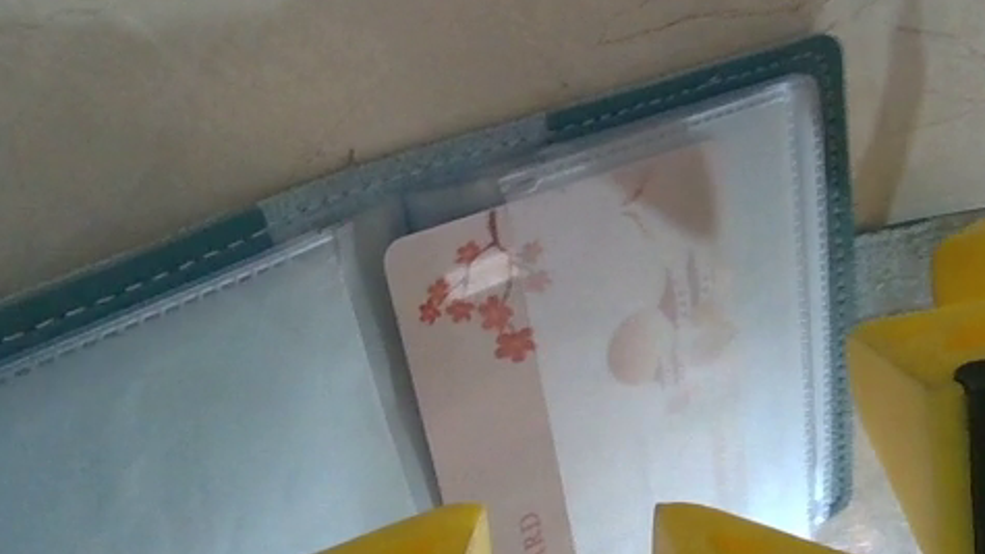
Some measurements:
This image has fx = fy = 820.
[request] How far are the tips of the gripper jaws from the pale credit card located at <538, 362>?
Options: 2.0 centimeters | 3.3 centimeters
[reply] 3.3 centimeters
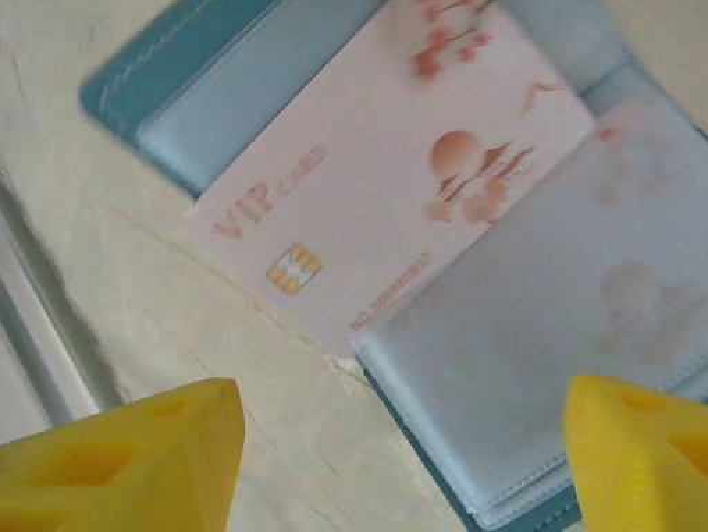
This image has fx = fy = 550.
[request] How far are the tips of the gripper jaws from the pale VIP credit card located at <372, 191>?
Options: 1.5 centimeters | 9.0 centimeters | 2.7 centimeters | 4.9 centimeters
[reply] 4.9 centimeters
